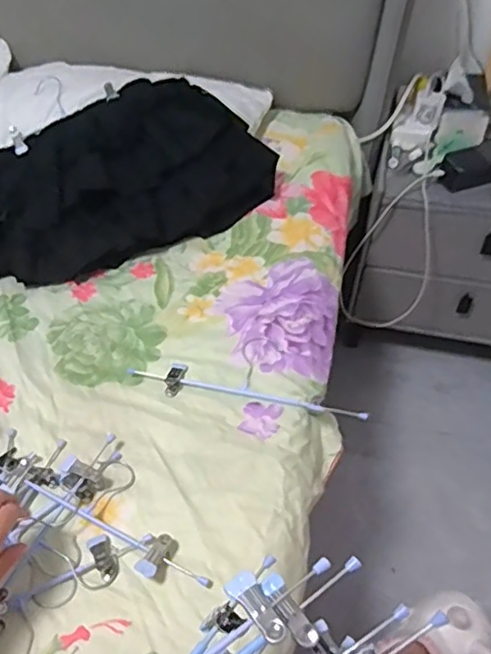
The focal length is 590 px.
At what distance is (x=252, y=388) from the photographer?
0.752 metres

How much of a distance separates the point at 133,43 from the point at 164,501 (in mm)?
895

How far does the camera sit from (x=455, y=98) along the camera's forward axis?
1162 mm

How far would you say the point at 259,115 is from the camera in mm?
1088

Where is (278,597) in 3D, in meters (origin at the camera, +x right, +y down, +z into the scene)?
(0.022, 0.185, 0.393)

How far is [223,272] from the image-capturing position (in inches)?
35.52

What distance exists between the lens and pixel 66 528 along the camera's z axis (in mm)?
612

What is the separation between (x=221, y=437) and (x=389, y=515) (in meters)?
0.551

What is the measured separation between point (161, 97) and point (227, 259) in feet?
0.913

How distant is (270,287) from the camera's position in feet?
2.870

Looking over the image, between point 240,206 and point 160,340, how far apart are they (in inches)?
11.19

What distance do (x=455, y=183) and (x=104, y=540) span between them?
2.795 feet

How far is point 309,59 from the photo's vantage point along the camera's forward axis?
1.158 m

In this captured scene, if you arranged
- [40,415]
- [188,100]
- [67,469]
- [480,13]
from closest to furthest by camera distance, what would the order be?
[67,469] < [40,415] < [188,100] < [480,13]

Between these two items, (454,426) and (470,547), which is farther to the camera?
(454,426)

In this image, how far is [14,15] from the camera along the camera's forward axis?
1103mm

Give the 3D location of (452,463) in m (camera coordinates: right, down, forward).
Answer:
(0.396, 0.271, 1.190)

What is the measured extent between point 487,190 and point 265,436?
0.652m

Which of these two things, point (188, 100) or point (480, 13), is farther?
point (480, 13)

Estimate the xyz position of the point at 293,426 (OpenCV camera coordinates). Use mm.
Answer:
(56, 123, 720)

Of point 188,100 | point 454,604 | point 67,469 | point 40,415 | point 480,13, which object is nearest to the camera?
point 67,469

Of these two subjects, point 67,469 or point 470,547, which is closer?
point 67,469

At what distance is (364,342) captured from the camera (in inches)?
55.27
